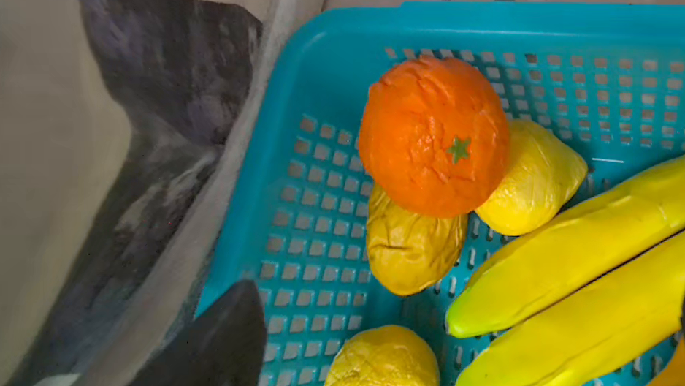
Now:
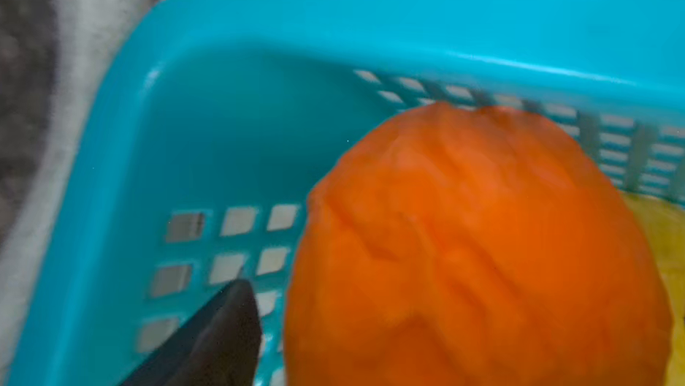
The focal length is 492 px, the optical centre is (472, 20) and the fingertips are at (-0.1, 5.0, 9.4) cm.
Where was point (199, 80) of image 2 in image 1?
[321, 51]
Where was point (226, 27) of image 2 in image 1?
[335, 28]
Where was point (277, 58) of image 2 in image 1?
[354, 39]
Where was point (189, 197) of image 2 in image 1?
[310, 109]
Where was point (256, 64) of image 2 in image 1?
[345, 44]
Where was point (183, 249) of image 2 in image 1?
[306, 134]
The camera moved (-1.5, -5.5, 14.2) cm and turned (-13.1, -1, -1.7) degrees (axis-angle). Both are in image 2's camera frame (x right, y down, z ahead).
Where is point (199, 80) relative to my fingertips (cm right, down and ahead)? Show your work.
In image 1: (321, 51)
Lens distortion: small
With the camera's turn undone = (321, 51) rotated by (13.1, 1, 1.7) degrees = (329, -67)
Disparity in y = -67 − 80 = -147 px
Pixels from centre = -67 − 20 = -87 px
Depth = (focal length × move down − pixels from centre × move ahead) ÷ disparity = (492 × (-5.5) − (-87) × 14.2) ÷ (-147) = (-2706 − (-1235.4)) ÷ (-147) = -1470.6 ÷ (-147) = 10.0 cm
Right of the camera = (x − centre x) × depth ÷ focal length = (199 − 472) × 10.0 ÷ 492 = -5.5 cm
Down from the camera = (y − centre y) × depth ÷ focal length = (80 − 20) × 10.0 ÷ 492 = 1.2 cm
From the fingertips = (right, down, depth) − fingertips = (-5.5, 1.2, 10.0) − (-0.1, 5.0, 9.4) = (-5.4, -3.8, 0.6) cm
If I closed now, would that point be between the fingertips? no
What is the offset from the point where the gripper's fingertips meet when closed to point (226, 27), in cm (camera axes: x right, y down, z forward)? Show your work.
In image 1: (335, 28)
Lens distortion: small
With the camera's turn undone = (335, 28) rotated by (13.1, 1, 1.7) degrees = (343, -90)
Disparity in x = 343 − 226 = 117 px
Pixels from centre = 343 − 472 = -129 px
Depth = (focal length × move right − pixels from centre × move ahead) ÷ disparity = (492 × (-1.5) − (-129) × 14.2) ÷ 117 = (-738 − (-1831.8)) ÷ 117 = 1093.8 ÷ 117 = 9.3 cm
Right of the camera = (x − centre x) × depth ÷ focal length = (226 − 472) × 9.3 ÷ 492 = -4.7 cm
Down from the camera = (y − centre y) × depth ÷ focal length = (27 − 20) × 9.3 ÷ 492 = 0.1 cm
From the fingertips = (right, down, depth) − fingertips = (-4.7, 0.1, 9.3) − (-0.1, 5.0, 9.4) = (-4.6, -4.9, -0.1) cm
If I closed now, would that point be between the fingertips? no
